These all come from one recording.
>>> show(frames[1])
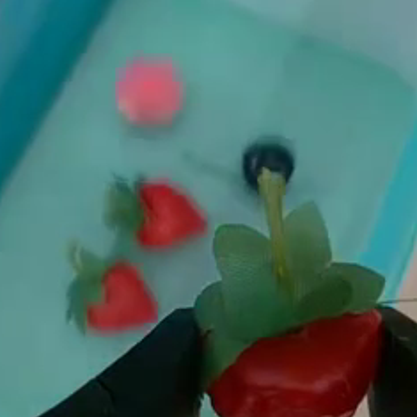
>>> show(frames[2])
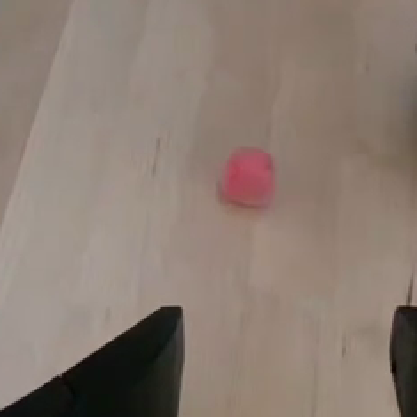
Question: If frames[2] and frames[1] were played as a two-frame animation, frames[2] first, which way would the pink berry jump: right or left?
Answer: left

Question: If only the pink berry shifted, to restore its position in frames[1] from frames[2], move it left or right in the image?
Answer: left

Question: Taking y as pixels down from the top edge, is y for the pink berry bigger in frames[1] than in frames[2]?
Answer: no

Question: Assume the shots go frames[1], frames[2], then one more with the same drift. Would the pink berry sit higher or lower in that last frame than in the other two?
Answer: lower

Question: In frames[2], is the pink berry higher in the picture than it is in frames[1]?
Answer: no

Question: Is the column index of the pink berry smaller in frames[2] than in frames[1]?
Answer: no

